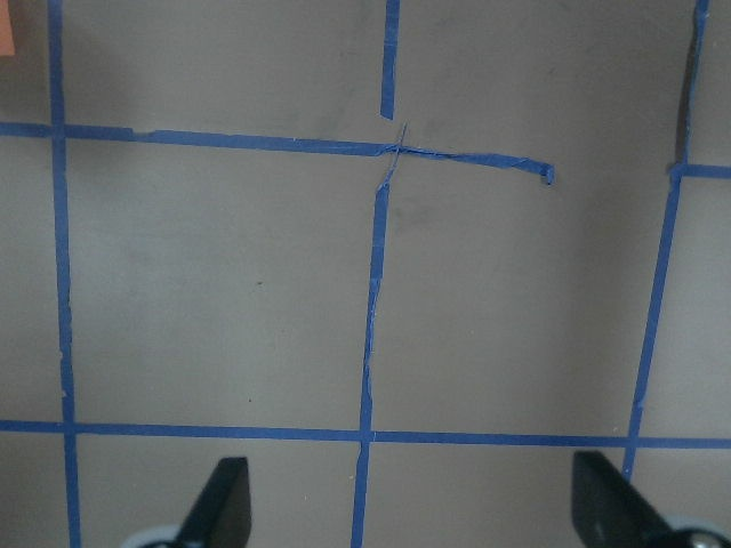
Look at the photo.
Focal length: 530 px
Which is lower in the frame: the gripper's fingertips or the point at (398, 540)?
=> The point at (398, 540) is lower in the frame.
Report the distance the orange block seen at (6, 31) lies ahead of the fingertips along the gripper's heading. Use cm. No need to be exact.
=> 23 centimetres along the approach axis.
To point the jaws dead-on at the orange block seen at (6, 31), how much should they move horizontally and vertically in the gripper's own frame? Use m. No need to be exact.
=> Shift 0.27 metres to the left and 0.21 metres up.
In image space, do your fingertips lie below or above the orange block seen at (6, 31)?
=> In the photo, the fingertips are below the orange block seen at (6, 31).
